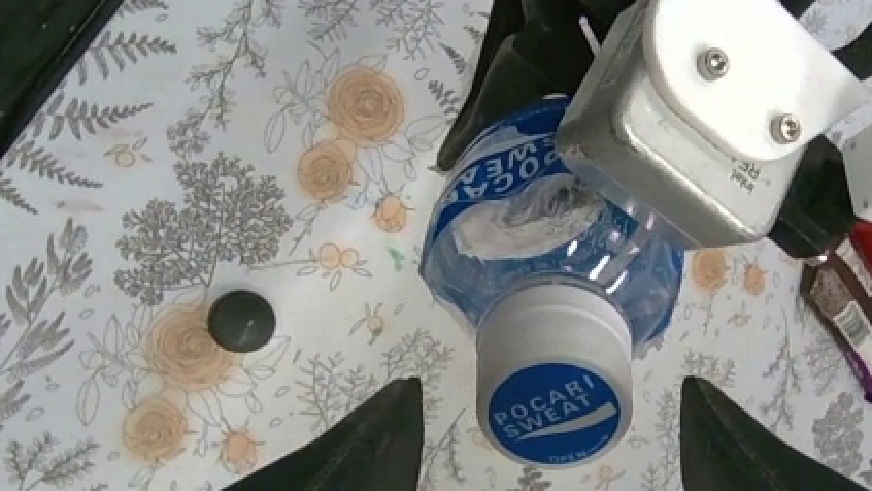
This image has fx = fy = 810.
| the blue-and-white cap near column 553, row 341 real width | 2.8 cm. |
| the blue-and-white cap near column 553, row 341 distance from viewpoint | 14.5 cm. |
